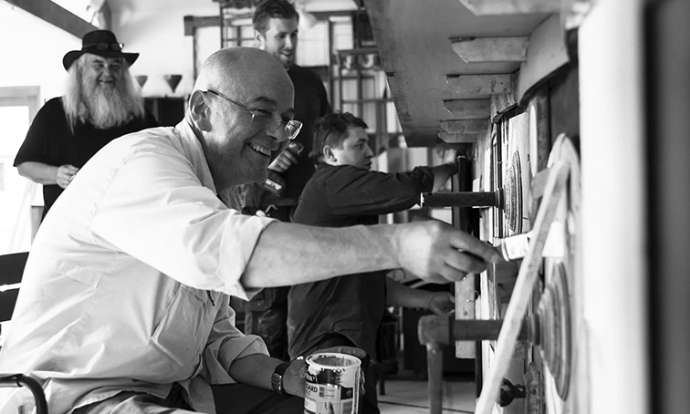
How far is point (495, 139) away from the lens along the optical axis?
6.50ft

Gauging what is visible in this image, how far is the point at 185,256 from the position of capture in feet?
4.01

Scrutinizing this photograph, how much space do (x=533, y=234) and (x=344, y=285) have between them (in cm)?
194

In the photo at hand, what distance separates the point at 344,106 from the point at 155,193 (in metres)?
6.74

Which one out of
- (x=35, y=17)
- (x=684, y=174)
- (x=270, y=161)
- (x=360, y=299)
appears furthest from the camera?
(x=35, y=17)

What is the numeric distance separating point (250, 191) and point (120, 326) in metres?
2.06

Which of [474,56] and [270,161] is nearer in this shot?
[474,56]

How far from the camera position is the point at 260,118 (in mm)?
1715

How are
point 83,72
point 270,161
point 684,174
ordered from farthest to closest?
1. point 83,72
2. point 270,161
3. point 684,174

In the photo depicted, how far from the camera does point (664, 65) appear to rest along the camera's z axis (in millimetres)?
709

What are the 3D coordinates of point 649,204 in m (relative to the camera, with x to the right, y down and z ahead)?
(0.26, 0.00, 0.73)

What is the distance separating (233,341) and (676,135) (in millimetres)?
1365

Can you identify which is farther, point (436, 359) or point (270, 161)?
point (270, 161)

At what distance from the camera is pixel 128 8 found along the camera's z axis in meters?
8.62

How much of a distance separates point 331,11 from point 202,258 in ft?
23.6

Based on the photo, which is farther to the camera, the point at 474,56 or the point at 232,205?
the point at 232,205

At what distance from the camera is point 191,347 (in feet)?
5.40

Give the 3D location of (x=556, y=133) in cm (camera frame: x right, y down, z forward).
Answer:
(30, -10, 119)

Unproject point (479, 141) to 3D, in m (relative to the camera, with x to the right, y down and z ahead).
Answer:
(0.43, -0.21, 2.67)

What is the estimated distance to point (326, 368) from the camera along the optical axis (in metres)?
1.55

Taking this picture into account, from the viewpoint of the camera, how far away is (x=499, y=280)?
59.8 inches

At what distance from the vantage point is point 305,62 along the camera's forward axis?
26.7 feet

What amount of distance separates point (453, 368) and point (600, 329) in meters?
3.86
